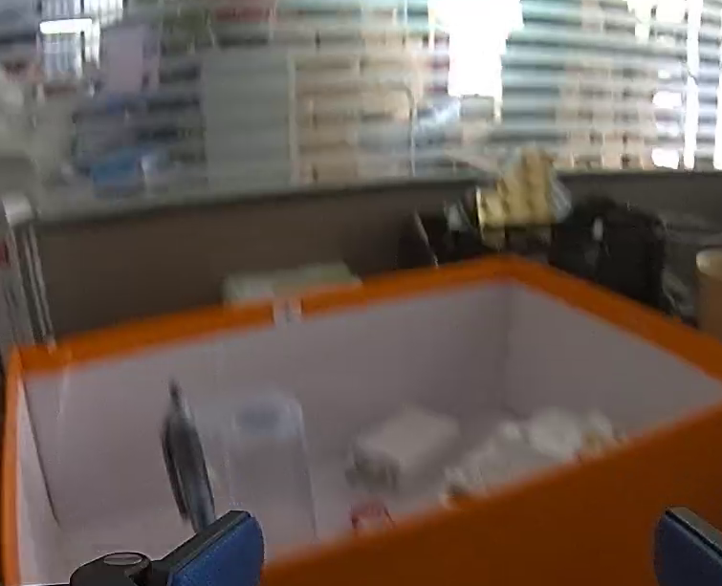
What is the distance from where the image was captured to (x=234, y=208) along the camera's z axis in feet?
1.658

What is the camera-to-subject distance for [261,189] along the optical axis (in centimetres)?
51.4

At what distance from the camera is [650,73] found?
0.586m

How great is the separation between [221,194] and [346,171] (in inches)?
3.72

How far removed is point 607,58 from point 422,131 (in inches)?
7.24

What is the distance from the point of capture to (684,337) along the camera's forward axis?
30.2 cm

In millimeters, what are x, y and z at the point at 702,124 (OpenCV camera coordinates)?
(323, -169, 620)

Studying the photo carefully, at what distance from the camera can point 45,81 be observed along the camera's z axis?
444 millimetres

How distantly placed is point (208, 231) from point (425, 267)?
156 millimetres

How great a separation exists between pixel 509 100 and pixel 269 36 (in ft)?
0.653

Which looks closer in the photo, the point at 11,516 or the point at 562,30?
the point at 11,516

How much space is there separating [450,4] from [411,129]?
0.104 meters

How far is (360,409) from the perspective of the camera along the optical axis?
0.397 m

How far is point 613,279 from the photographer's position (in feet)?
1.691

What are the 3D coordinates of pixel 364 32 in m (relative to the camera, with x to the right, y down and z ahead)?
(-0.001, -0.192, 0.503)

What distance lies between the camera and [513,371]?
0.431 m

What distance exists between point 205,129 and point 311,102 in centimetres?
7.9

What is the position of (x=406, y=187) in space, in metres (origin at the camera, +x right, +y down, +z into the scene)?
(0.034, -0.080, 0.541)

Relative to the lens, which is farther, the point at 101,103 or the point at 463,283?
the point at 101,103

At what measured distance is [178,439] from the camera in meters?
0.270

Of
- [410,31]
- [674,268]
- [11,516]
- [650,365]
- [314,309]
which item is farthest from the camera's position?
[674,268]

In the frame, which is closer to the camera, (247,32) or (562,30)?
(247,32)

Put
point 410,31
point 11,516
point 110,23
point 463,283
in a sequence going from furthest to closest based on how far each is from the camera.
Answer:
point 410,31 → point 110,23 → point 463,283 → point 11,516
